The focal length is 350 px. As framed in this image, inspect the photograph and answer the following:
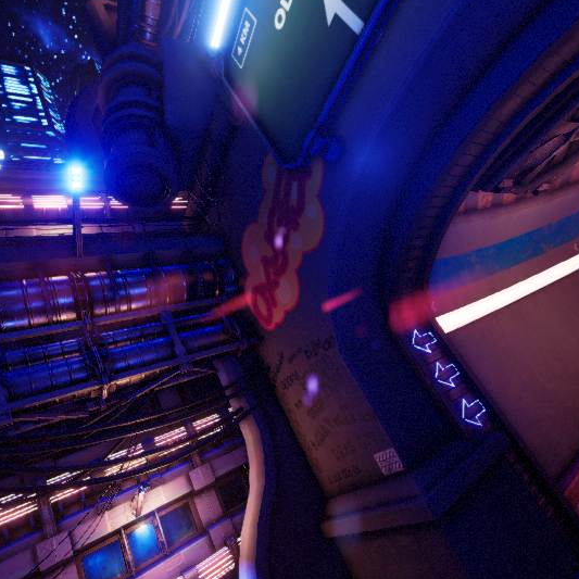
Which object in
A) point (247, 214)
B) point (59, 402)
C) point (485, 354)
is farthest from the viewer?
point (485, 354)

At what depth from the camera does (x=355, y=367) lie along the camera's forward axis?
1066 cm

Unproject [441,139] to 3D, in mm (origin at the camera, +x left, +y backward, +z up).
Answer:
(-4329, -10009, 4231)

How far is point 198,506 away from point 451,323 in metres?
13.3

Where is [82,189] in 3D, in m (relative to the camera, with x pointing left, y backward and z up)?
(12.92, -22.10, 6.17)

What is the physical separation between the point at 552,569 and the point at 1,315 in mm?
16870

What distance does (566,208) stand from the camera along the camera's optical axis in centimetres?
1877

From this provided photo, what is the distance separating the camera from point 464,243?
15.1 m

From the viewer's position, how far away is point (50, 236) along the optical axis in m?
17.6

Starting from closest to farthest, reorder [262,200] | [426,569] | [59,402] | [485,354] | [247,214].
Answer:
[426,569] → [59,402] → [262,200] → [247,214] → [485,354]

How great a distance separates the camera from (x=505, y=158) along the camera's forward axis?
11409 millimetres

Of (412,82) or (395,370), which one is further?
(395,370)

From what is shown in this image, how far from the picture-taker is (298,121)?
990 centimetres

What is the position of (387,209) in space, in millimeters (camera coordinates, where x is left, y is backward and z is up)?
(-3125, -11157, 2532)

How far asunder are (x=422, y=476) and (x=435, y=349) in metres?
5.02

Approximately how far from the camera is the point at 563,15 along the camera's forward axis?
25.0 feet

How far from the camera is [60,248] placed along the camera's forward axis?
11845mm

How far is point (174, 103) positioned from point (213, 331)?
935 cm

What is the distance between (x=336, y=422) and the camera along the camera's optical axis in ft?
37.4

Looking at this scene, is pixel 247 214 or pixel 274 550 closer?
pixel 274 550

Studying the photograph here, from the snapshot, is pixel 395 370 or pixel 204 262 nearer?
pixel 395 370

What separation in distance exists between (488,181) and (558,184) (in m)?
9.33

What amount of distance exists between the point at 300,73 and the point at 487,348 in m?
13.1
